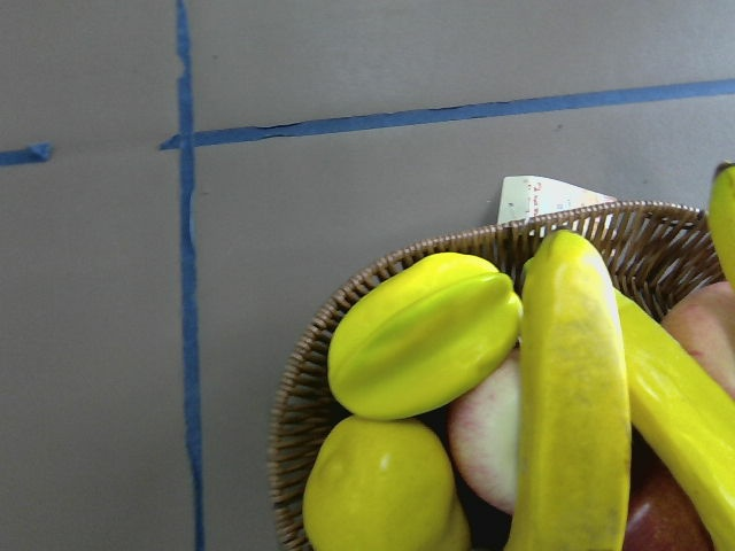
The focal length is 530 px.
depth order the surface at (385,502) vs the surface at (550,86) - farther: surface at (550,86)
estimated 3D distance, the surface at (508,224) to the surface at (385,502) (cm): 15
camera-to-surface at (14,441) distance (cm): 32
